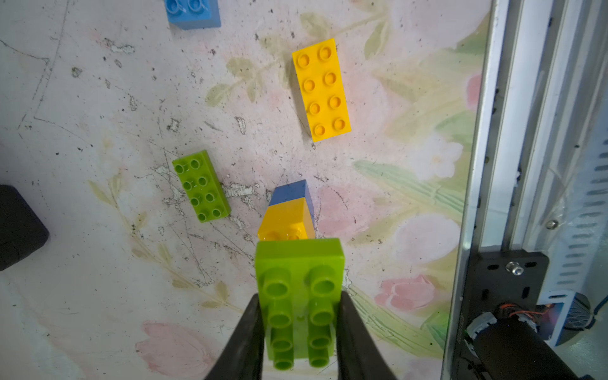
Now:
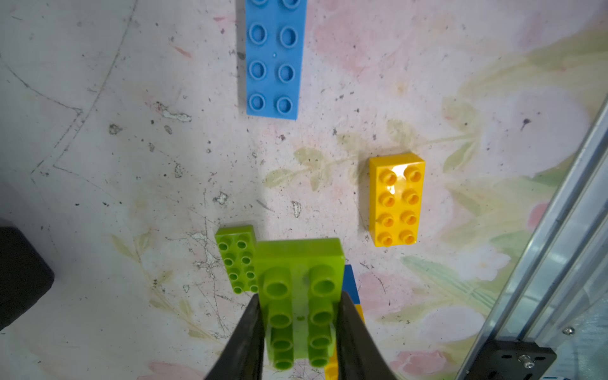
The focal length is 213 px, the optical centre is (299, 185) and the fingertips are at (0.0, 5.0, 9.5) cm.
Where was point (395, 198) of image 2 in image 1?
[315, 81]
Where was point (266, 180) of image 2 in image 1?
[208, 99]
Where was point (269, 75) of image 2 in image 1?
out of view
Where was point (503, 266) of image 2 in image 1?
[458, 157]
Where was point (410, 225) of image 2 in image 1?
[337, 108]
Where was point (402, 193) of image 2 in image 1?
[321, 76]
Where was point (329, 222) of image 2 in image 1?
[274, 134]
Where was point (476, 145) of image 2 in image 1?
[389, 24]
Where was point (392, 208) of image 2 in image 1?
[315, 92]
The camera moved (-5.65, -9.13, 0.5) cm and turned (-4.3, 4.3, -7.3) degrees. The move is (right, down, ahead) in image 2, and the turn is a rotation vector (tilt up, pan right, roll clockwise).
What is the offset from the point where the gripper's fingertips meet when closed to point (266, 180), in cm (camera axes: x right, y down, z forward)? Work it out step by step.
Same point in image 1: (208, 99)
Lens distortion: small
Without the rotation = (208, 99) rotated by (4.3, -4.3, 7.3) degrees = (198, 63)
Parallax in y = 63 - 180 = -117 px
Pixels from centre = 63 - 185 = -122 px
Depth = (focal length * move down - pixels from centre * move ahead) / parallax = (213 * (-9.13) - (-122) * 0.5) / (-117) = (-1944.69 - (-61)) / (-117) = -1883.69 / (-117) = 16.1 cm
Right of the camera = (x - centre x) * depth / focal length = (266 - 299) * 16.1 / 213 = -2.5 cm
Down from the camera = (y - centre y) * depth / focal length = (180 - 185) * 16.1 / 213 = -0.4 cm
Offset = (right, down, depth) - fingertips = (-2.5, -0.4, 16.1) - (0.0, 5.0, 9.5) = (-2.5, -5.4, 6.6) cm
If I closed now, would that point be between the fingertips? no
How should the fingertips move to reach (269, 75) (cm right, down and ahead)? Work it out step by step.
Same point in image 1: out of view, so can't triangulate
Estimated depth: about 12.2 cm
Right of the camera: about -1.7 cm
Down from the camera: about -5.9 cm
Offset = (right, down, depth) - fingertips = (-1.7, -5.9, 12.2) - (0.0, 5.0, 9.5) = (-1.7, -10.9, 2.7) cm
If I closed now, would that point be between the fingertips? no
